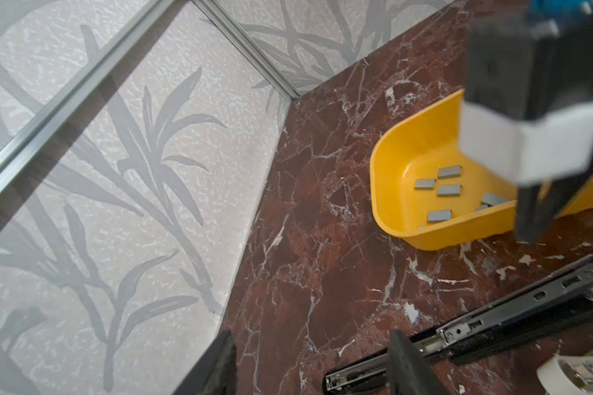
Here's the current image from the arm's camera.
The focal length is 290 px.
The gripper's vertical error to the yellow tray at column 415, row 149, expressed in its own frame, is 6 cm down.
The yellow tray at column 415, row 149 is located 37 cm from the end effector's fingertips.
